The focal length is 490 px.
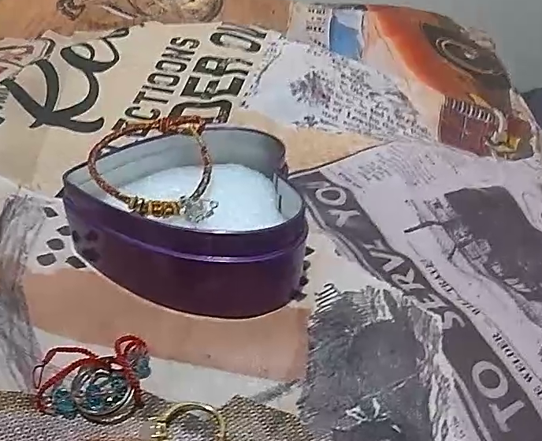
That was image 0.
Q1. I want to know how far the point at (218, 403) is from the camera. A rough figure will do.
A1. approximately 146 millimetres

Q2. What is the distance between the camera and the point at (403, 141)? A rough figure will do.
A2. approximately 310 millimetres

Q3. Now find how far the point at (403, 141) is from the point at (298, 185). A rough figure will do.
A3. approximately 95 millimetres

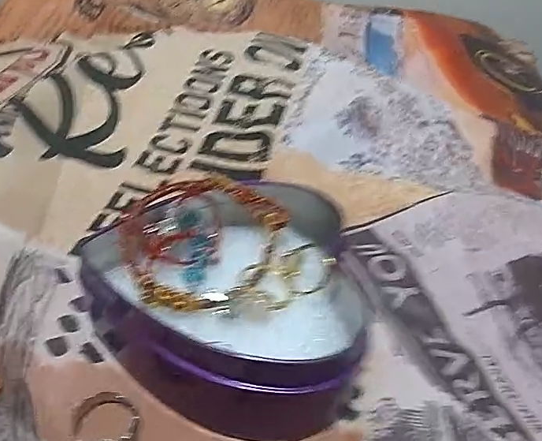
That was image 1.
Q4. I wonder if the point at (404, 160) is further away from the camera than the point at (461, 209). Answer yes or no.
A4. yes

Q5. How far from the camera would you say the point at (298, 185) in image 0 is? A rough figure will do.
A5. approximately 259 millimetres

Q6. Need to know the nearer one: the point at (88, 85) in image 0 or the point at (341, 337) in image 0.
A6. the point at (341, 337) in image 0

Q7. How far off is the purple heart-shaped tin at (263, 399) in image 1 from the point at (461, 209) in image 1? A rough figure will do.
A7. approximately 174 millimetres

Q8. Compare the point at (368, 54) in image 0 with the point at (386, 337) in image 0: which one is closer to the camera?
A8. the point at (386, 337) in image 0

